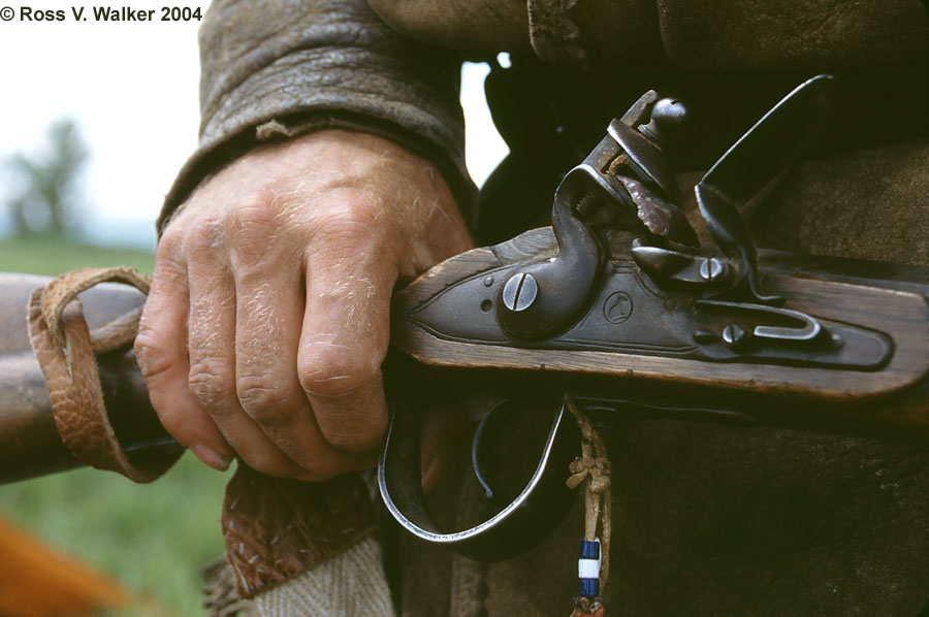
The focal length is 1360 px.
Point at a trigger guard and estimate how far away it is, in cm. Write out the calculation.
Location: (502, 524)
Edges: (378, 483), (572, 499)
Apparent size = √((572 − 378)² + (499 − 483)²) = 195 px
Real size ≈ 5.3 cm
Depth = focal length × real size ÷ apparent size = 1360 × 5.3 ÷ 195 = 37.0 cm
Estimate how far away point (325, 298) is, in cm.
36.9
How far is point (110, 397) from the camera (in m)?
0.42
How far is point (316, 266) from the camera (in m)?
0.37
